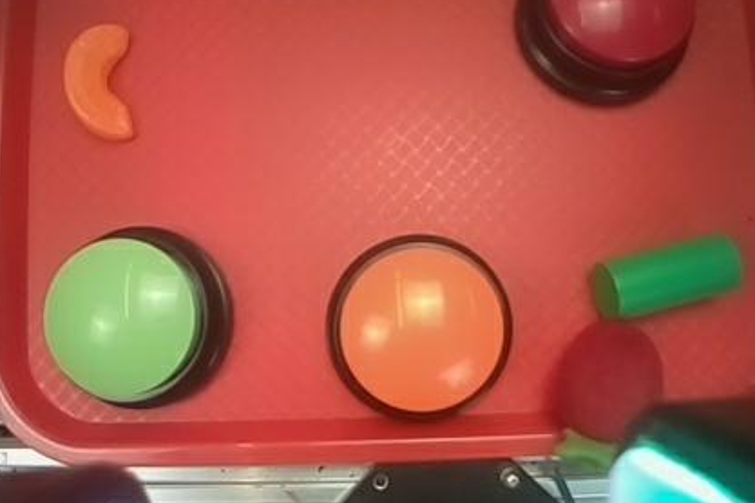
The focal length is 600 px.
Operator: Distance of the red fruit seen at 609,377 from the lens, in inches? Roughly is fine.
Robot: 10 in
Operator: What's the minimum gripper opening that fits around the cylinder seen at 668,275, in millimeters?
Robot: 31 mm
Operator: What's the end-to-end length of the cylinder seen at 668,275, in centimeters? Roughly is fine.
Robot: 7 cm
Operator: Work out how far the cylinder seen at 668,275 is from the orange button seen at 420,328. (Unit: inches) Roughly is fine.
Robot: 5 in
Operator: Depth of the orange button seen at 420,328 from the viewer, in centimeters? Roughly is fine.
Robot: 28 cm
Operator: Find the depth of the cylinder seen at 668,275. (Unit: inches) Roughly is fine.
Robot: 11 in
